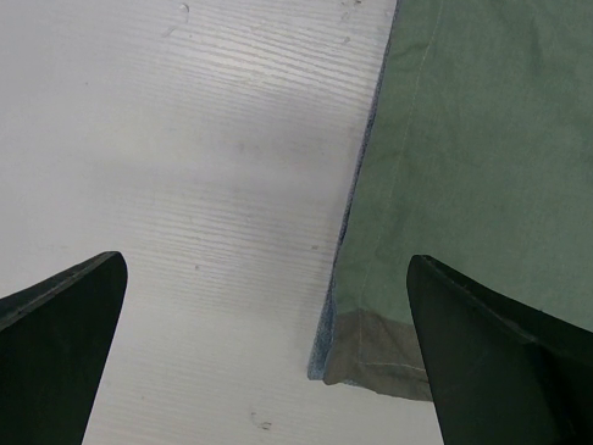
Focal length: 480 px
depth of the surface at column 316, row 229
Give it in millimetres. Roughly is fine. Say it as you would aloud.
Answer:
Two hundred ninety millimetres
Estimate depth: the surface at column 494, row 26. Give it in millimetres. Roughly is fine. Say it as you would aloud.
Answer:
Two hundred fifty-nine millimetres
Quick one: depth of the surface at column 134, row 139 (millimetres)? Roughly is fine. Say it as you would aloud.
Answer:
Two hundred seventy-eight millimetres
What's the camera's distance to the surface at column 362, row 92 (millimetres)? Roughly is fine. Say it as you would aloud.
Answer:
Two hundred seventy-one millimetres
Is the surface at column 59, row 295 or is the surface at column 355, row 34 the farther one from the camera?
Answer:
The surface at column 355, row 34
